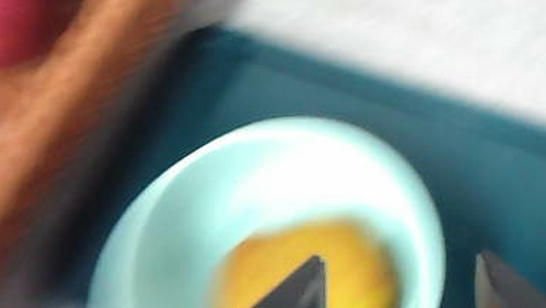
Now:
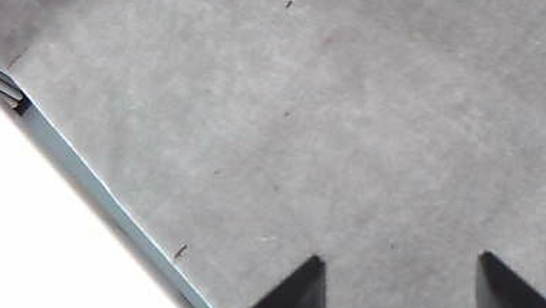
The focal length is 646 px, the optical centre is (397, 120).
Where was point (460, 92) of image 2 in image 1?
out of view
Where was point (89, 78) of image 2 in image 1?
out of view
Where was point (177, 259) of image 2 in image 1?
out of view
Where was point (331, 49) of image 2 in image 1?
out of view
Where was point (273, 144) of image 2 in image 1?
out of view
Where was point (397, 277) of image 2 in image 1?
out of view
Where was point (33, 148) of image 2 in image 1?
out of view
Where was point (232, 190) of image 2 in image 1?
out of view
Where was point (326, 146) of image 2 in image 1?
out of view
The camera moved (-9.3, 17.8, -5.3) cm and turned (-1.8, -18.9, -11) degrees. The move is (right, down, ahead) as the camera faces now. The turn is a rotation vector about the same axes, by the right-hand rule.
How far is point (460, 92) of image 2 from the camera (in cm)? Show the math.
Same point in image 1: out of view, so can't triangulate
Estimated depth ≈ 33.0 cm
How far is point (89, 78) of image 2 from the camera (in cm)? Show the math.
Same point in image 1: out of view, so can't triangulate
Estimated depth ≈ 42.6 cm
